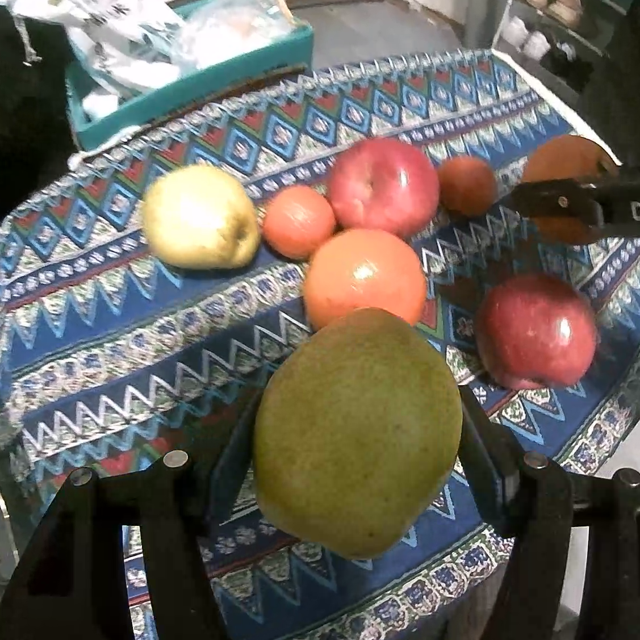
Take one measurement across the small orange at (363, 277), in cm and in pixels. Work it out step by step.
True size ≈ 6.2 cm
Edges: (305, 280), (423, 275)
Size in the image = √((423 - 305)² + (280 - 275)²) = 118 px
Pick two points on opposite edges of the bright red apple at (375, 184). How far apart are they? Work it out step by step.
True size ≈ 6.9 cm
Edges: (329, 176), (439, 195)
Size in the image = √((439 - 329)² + (195 - 176)²) = 112 px
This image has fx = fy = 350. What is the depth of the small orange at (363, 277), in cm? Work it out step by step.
Distance = focal length × true size / size in the image = 350 × 6.2 / 118 = 18.4 cm
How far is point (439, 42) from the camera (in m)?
1.110
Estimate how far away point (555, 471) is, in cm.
6.5
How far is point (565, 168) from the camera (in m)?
0.141
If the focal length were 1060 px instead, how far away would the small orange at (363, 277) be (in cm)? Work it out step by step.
Distance = focal length × true size / size in the image = 1060 × 6.2 / 118 = 55.7 cm
